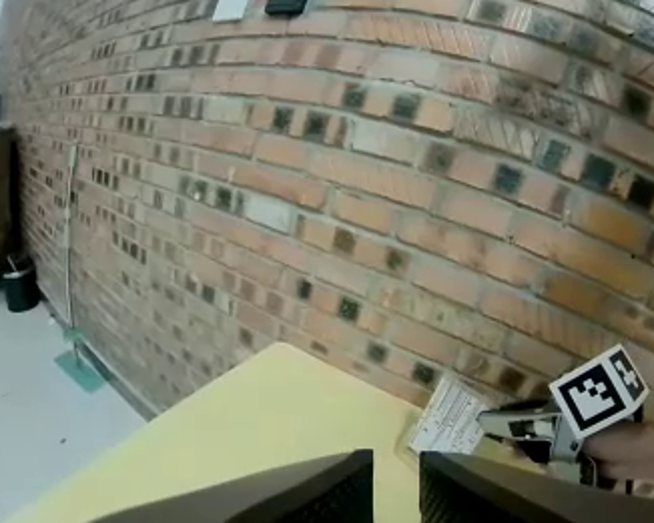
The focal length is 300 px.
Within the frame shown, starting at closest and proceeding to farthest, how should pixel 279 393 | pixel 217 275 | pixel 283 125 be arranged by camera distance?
pixel 279 393 < pixel 283 125 < pixel 217 275

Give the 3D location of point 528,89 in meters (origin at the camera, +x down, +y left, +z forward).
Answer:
(-0.263, -0.274, 0.355)

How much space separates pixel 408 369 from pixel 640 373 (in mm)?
421

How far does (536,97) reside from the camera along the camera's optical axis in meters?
0.351

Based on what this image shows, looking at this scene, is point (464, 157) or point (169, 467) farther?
point (464, 157)

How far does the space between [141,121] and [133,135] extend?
0.056 meters

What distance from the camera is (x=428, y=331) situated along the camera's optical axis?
1.610 ft

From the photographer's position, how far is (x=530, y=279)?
394 mm

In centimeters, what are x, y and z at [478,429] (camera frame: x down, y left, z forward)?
(22.7, -20.0, 33.3)

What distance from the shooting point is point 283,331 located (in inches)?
25.81

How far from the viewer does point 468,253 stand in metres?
0.438

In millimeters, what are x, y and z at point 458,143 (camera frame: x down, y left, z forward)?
(-185, -190, 421)

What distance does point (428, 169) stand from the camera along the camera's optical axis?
45.0cm

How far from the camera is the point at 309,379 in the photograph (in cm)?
55.6

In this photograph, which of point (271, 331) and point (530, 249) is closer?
point (530, 249)

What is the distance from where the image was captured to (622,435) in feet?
0.581

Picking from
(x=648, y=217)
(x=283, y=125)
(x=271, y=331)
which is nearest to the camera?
(x=648, y=217)

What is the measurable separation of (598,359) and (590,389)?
0.102 feet

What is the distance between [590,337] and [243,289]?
691 millimetres

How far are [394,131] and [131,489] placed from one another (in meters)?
0.620

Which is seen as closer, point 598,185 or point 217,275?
point 598,185

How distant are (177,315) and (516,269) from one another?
85.9 cm

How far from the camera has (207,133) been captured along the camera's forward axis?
667 mm
